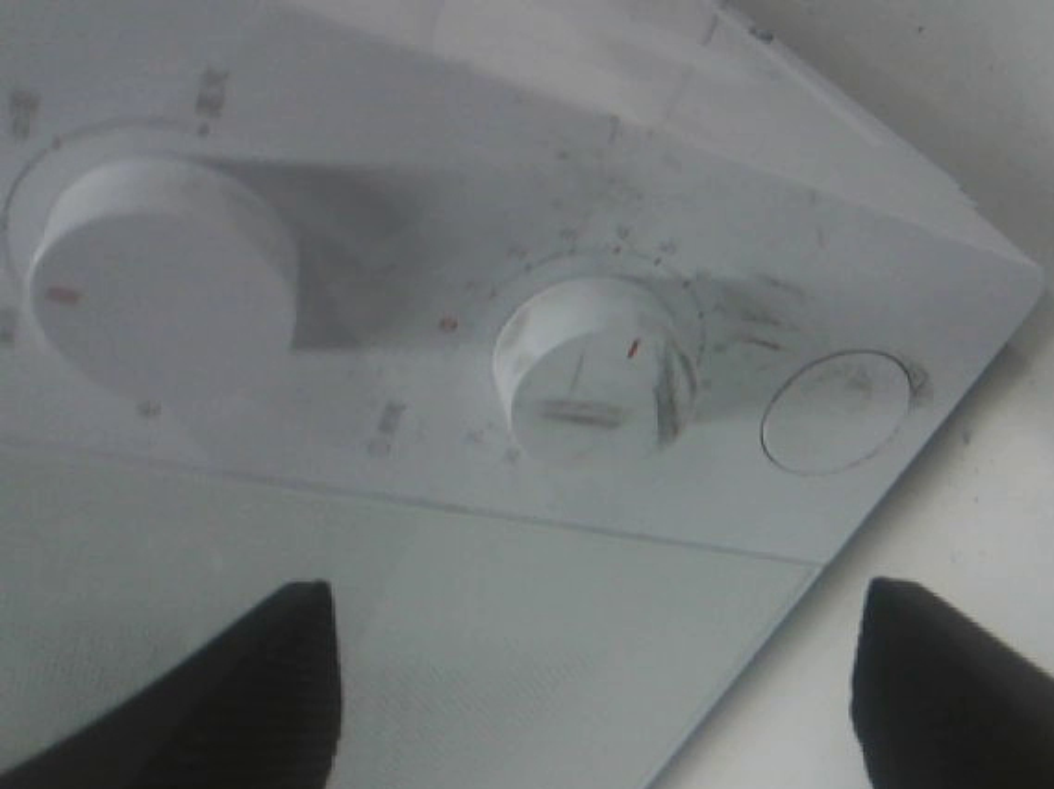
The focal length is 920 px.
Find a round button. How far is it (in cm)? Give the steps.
Pixel: (162, 269)
Opposite edges: (144, 397), (185, 161)
Apparent size = sqrt((185 - 144)^2 + (397 - 161)^2) = 240 px
Real size ≈ 3.7 cm
Depth = focal length * real size / apparent size = 920 * 3.7 / 240 = 14.2 cm
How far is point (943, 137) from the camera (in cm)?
26.2
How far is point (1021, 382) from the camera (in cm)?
22.2
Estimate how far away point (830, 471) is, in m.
0.22
